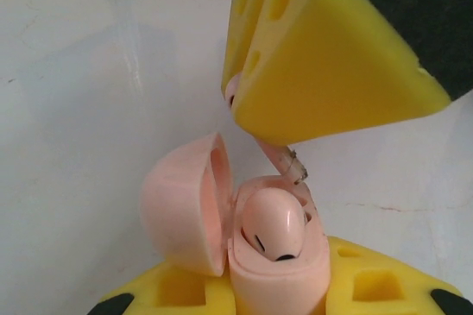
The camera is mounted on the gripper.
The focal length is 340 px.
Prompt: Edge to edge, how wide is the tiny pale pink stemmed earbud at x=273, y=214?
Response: About 0.5 in.

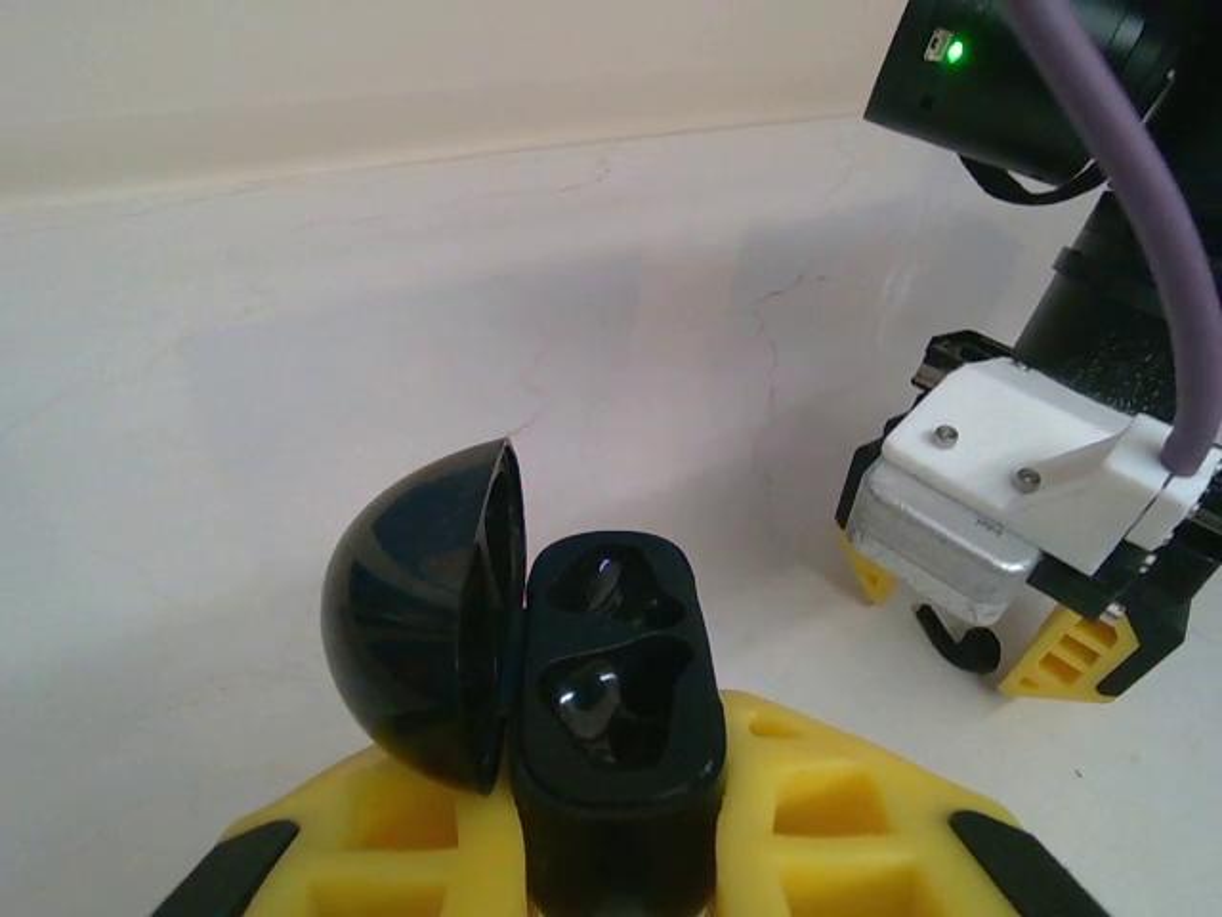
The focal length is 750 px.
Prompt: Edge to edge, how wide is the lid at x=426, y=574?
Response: About 0.9 in.

